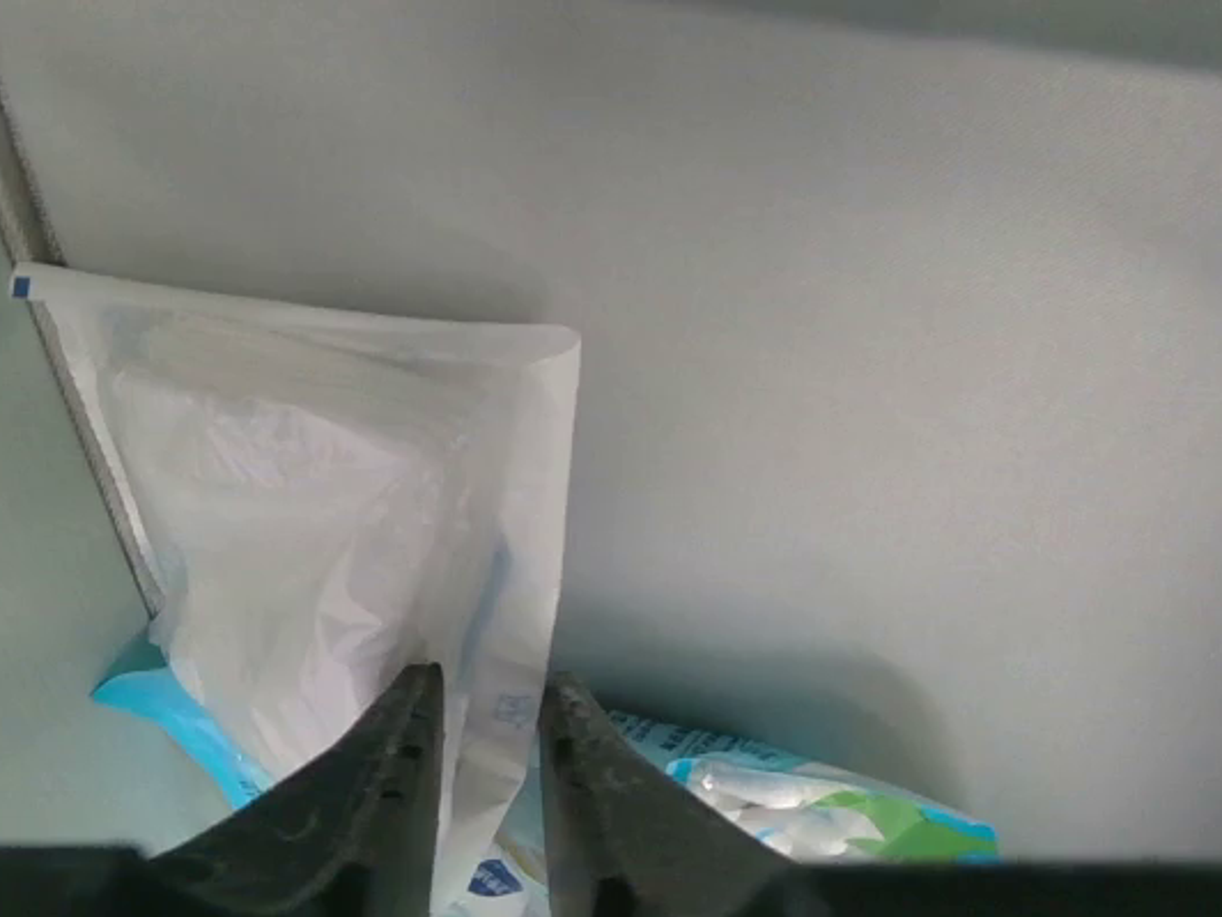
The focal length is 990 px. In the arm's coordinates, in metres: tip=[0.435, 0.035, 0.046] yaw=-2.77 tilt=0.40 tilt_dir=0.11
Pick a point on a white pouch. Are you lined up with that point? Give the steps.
White pouch: at (331, 447)
Where the gripper would land: (488, 686)
Gap right in the picture ≈ -0.026 m
Gap up in the picture ≈ 0.033 m
Picture right, in the arm's axes = (cos(yaw), sin(yaw)) = (cos(-2.77), sin(-2.77)) = (-0.932, -0.363)
Picture up, in the arm's axes = (-sin(yaw), cos(yaw)) = (0.363, -0.932)
Move = gap right × picture right + gap up × picture up = -0.026 × (-0.932, -0.363) + 0.033 × (0.363, -0.932) = (0.036, -0.021) m
Goal = tip + move = (0.435, 0.035) + (0.036, -0.021) = (0.471, 0.014) m
Length of the move = √(0.036² + (-0.021)²) = 0.042 m
Lined up (within 0.02 m)? 0.042 ≥ 0.02, so no
